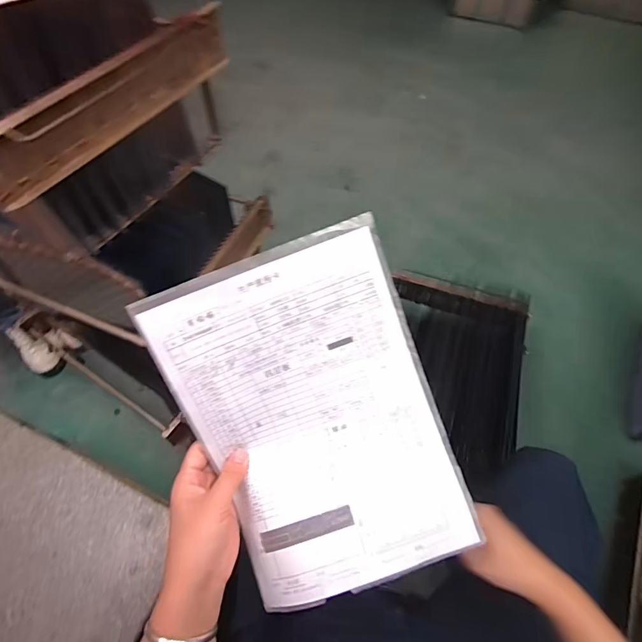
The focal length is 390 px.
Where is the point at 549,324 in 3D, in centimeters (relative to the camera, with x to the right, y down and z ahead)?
(68.2, 1.0, 117.7)

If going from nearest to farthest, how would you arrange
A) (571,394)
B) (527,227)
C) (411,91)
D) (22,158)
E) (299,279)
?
(299,279), (22,158), (571,394), (527,227), (411,91)

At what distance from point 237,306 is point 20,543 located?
44.6 cm

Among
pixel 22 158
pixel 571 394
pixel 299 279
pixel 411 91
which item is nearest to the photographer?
pixel 299 279

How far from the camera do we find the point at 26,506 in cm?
51.4

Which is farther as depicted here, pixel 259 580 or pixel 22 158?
pixel 22 158

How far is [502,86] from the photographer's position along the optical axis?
66.27 inches

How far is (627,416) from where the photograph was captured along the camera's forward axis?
1.073 m

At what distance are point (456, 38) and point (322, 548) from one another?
6.664ft

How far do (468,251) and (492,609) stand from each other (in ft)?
4.048

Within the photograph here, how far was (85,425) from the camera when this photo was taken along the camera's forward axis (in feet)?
3.446

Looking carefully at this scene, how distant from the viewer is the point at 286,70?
2033mm

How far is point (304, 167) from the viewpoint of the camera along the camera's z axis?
2060 millimetres

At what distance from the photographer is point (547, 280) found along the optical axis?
4.222 feet

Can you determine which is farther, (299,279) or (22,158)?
(22,158)

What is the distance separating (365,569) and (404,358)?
18.3 centimetres

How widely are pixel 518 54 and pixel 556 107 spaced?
0.265 m

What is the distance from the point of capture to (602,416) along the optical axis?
41.89 inches

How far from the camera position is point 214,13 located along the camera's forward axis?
57.3cm

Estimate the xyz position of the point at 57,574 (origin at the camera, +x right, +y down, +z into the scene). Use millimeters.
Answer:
(-319, 307, 477)

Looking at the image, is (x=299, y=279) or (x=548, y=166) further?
(x=548, y=166)

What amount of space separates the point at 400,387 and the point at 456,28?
6.243 ft

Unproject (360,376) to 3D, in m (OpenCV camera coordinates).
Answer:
(0.038, 0.052, 0.372)
